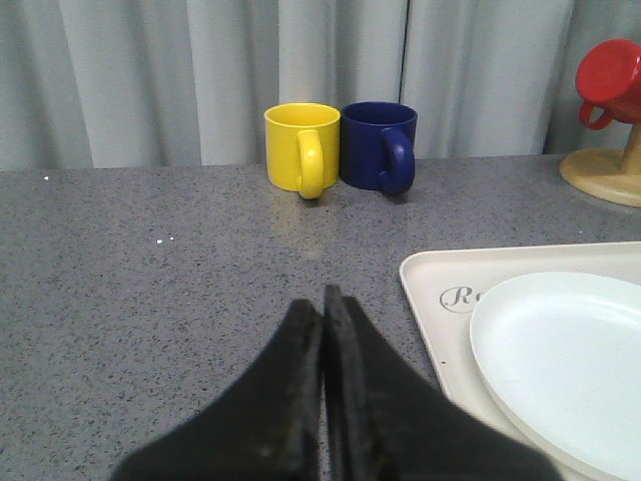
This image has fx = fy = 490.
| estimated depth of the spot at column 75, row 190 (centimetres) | 58.0 |
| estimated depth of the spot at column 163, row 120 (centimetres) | 63.7 |
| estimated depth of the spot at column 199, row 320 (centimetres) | 38.2 |
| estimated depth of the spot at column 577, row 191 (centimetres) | 57.4 |
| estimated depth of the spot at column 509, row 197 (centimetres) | 56.2 |
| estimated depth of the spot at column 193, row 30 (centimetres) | 56.1 |
